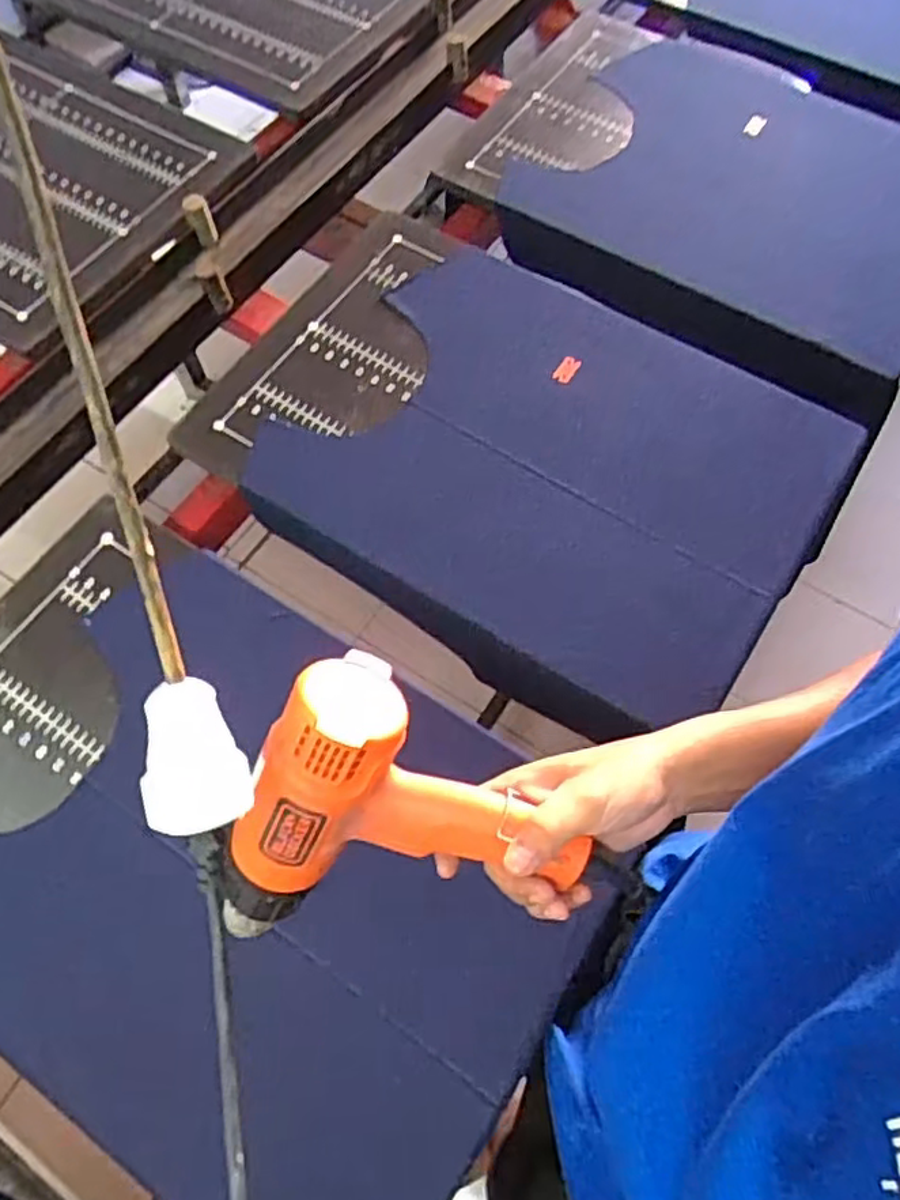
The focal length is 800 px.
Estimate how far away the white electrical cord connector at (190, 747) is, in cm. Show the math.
Edge pixels: (188, 676), (188, 837)
True size ≈ 7.8 cm
Apparent size = 837 - 676 = 161 px
Depth = focal length * true size / apparent size = 800 * 7.8 / 161 = 38.8 cm
